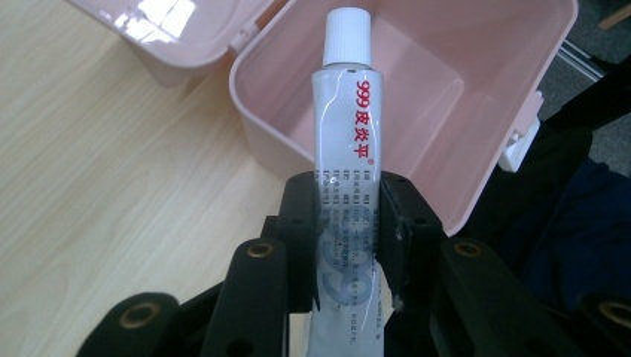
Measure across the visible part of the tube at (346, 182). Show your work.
Actual size ≈ 1.9 cm
Endpoints: (317, 182), (378, 182)
Apparent size = 378 − 317 = 61 px
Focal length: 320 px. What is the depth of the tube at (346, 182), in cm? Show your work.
Distance from the camera = focal length × actual size / apparent size = 320 × 1.9 / 61 = 10.0 cm
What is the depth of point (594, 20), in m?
1.269
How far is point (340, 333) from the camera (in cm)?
9.7
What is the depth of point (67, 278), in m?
0.258
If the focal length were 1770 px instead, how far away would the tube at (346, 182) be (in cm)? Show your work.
Distance from the camera = focal length × actual size / apparent size = 1770 × 1.9 / 61 = 55.1 cm
